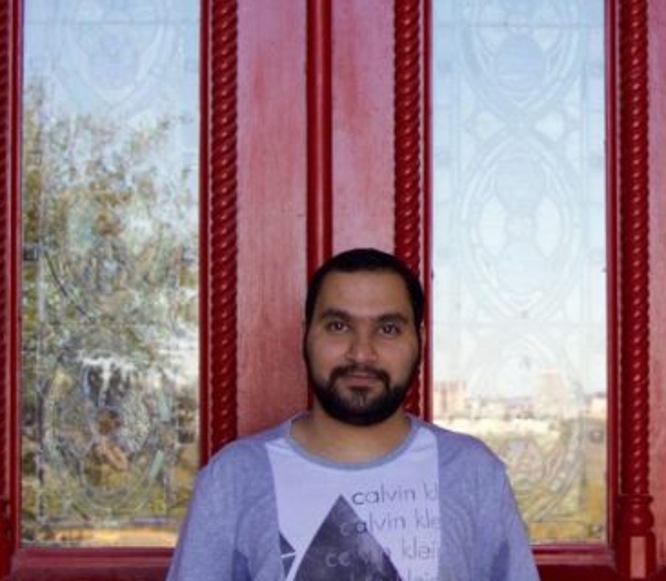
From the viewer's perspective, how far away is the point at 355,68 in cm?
318

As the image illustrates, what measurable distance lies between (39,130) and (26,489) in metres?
0.71

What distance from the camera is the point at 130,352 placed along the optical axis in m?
3.15

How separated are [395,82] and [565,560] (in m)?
1.00

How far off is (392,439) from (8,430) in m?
0.94

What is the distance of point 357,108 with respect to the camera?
125 inches

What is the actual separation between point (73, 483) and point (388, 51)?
1.05 meters

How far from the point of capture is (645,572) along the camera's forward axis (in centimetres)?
313

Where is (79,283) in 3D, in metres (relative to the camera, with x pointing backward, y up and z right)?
(-3.16, 0.01, -0.50)

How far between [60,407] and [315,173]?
68 centimetres

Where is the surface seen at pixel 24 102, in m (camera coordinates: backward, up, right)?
(-3.17, 0.37, -0.61)

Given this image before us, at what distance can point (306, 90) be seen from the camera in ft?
10.3

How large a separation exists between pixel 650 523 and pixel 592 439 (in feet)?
0.64

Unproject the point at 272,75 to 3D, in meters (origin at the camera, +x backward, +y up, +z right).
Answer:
(-3.16, 0.42, -0.12)

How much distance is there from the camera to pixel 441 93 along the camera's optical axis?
3.20 metres

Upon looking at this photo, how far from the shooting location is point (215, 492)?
2.45m

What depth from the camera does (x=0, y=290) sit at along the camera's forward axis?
3.11m

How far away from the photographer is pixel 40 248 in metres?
3.16
